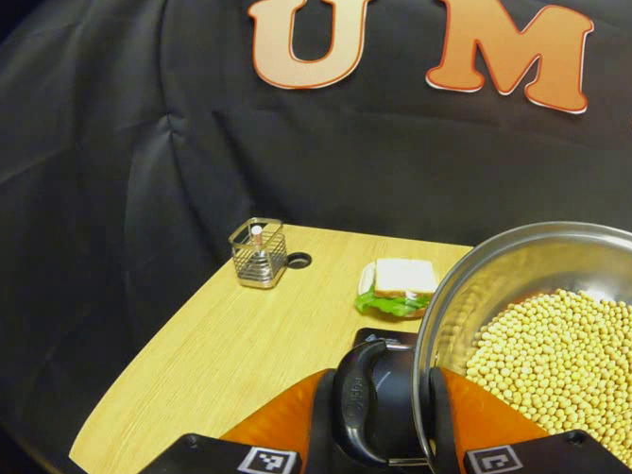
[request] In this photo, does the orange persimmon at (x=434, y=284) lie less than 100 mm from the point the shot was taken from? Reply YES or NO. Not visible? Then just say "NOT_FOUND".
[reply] NOT_FOUND
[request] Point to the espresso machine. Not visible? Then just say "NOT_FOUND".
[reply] NOT_FOUND
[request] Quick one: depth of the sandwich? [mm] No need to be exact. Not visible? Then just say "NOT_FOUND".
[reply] 454
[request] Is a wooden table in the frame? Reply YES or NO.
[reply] YES.
